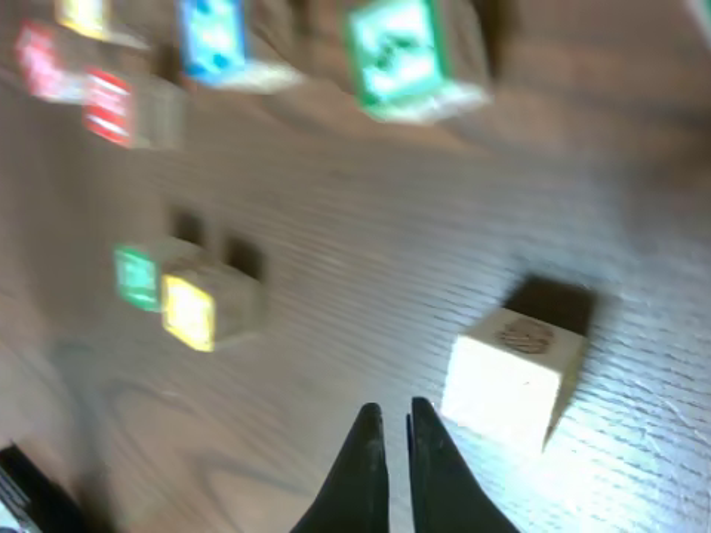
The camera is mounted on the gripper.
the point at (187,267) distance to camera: 25.6 cm
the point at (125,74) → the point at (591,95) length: 20.8 cm
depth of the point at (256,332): 24.8 cm
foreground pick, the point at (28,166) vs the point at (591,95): the point at (591,95)
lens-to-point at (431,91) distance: 13.4 cm
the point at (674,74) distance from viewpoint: 12.0 cm
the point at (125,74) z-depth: 23.3 cm
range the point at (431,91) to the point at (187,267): 17.1 cm
